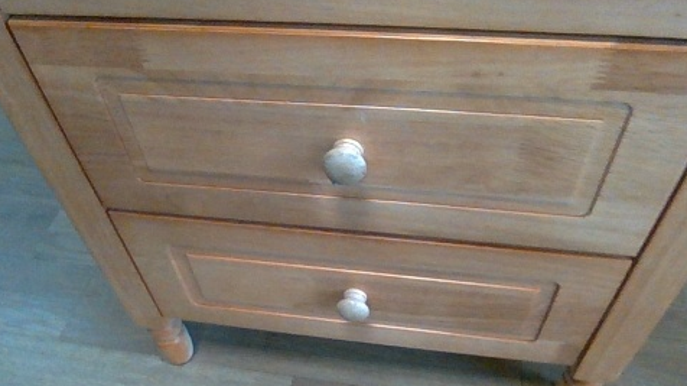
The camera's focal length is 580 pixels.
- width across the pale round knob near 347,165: 2.2 cm
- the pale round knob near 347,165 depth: 31.7 cm
